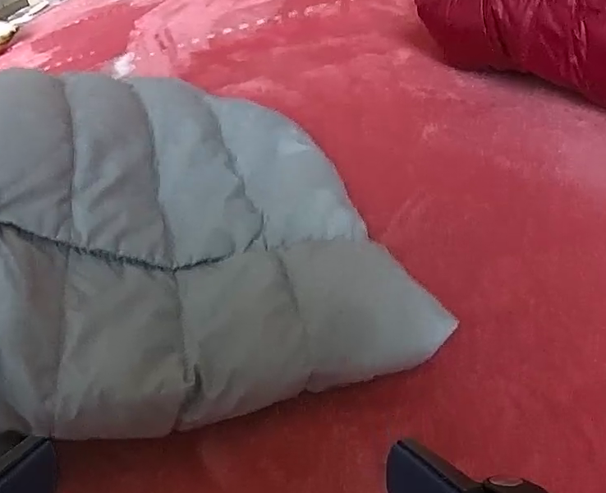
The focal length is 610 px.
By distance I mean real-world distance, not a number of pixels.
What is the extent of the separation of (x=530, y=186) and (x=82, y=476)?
10.33 inches

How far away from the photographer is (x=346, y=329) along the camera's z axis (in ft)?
0.76

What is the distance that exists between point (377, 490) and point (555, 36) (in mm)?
285

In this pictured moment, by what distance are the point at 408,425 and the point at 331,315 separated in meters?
0.05

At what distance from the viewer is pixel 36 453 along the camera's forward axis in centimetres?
10.8

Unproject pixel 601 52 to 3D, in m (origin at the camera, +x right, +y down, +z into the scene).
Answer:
(0.176, -0.116, 0.315)

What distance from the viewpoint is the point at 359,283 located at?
9.58 inches

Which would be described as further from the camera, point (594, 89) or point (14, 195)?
point (594, 89)

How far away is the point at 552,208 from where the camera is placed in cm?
29.4

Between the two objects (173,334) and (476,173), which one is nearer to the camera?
(173,334)

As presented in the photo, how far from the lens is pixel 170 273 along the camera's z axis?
25.3 centimetres

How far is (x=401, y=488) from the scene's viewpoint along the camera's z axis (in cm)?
11.8

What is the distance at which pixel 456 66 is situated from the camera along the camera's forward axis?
0.42m

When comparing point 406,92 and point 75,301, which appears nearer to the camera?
point 75,301

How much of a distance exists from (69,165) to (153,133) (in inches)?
2.47

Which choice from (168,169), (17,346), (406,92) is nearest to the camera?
(17,346)

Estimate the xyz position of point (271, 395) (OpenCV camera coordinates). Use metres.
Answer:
(-0.012, 0.056, 0.224)

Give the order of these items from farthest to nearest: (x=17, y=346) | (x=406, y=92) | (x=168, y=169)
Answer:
(x=406, y=92)
(x=168, y=169)
(x=17, y=346)

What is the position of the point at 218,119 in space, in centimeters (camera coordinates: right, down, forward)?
(-4.6, -7.2, 33.6)

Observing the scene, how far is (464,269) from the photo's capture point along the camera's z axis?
27.5 centimetres

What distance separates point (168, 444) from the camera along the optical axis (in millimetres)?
236

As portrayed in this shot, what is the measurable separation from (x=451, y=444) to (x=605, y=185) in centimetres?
17.6

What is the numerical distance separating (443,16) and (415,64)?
5.3cm
